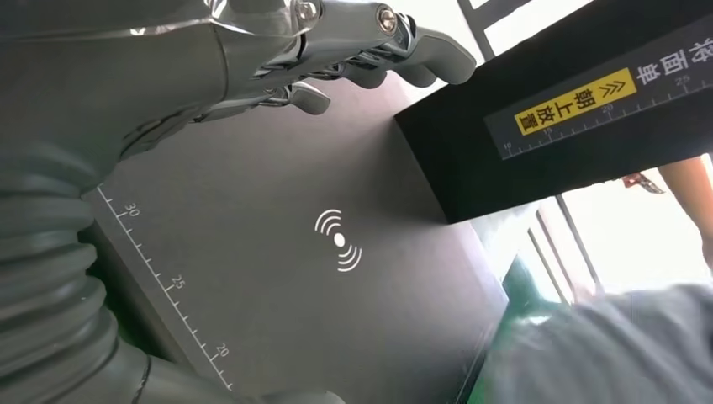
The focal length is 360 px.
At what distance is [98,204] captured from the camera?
21.9 centimetres

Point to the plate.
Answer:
[277, 278]
